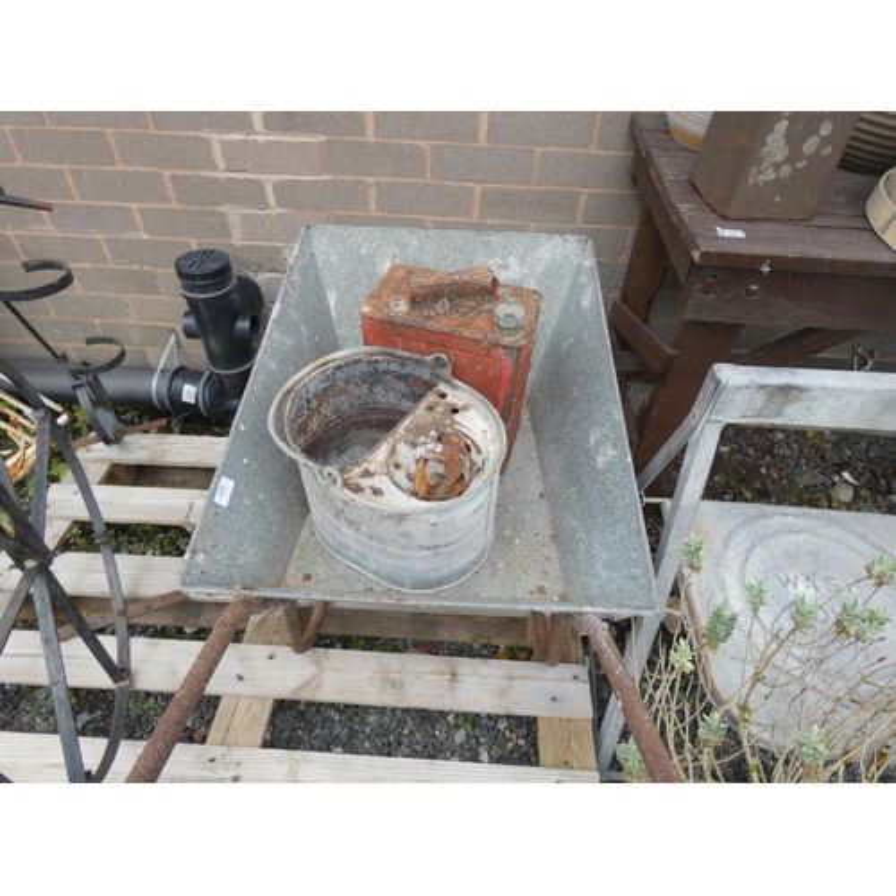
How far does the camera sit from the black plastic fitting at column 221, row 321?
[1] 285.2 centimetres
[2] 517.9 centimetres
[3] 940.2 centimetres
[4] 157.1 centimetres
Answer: 4
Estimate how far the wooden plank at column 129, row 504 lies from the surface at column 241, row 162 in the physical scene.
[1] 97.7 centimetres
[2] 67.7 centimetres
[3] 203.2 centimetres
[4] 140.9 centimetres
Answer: 2
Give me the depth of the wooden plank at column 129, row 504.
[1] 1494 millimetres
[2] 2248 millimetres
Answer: 1
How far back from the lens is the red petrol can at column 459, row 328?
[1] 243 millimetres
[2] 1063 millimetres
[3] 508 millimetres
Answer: 2
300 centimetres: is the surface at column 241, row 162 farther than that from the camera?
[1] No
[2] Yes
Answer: 1
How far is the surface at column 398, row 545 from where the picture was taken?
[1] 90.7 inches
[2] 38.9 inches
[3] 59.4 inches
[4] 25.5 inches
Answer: 2
